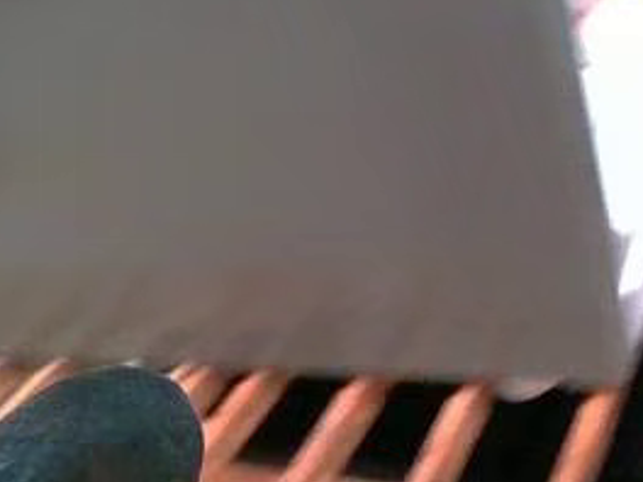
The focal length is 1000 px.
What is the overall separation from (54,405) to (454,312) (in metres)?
0.264

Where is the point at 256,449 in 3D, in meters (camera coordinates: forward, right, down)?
(0.389, -0.025, 0.082)

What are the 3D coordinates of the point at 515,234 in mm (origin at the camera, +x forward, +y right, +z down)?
(313, 61, -2)

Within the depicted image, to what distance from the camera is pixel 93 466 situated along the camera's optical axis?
79 mm

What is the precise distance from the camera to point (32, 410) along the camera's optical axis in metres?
0.085

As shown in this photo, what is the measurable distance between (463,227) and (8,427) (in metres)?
0.248

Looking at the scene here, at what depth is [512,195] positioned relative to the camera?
304 mm

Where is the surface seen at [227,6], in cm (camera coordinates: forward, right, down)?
(30.9, -2.7, -7.0)

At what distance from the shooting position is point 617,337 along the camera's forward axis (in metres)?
0.319

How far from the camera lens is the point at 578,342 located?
326 mm

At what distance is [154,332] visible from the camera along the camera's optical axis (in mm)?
425

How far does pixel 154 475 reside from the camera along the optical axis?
9.2 centimetres

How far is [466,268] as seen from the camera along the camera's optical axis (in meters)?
0.328

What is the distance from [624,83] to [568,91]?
185 mm

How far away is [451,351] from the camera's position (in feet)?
1.155
